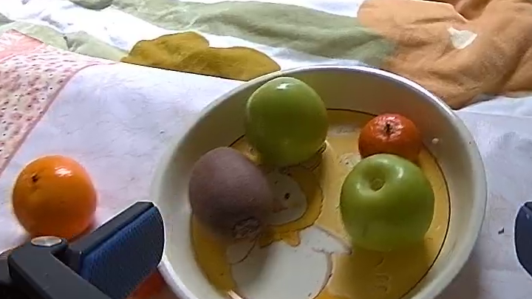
(1) Suppose I mirror this picture across its vertical axis. Would the green apple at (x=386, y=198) then appear on the left or right?
Solution: Left.
(2) Were the brown kiwi and the green apple swapped, would the camera then see the green apple to the right or left of the brown kiwi?
Solution: Left.
(3) Suppose I flip the picture like a mirror. Where does the tangerine at (x=53, y=198) land relative to the brown kiwi: right or left?
Solution: Right.
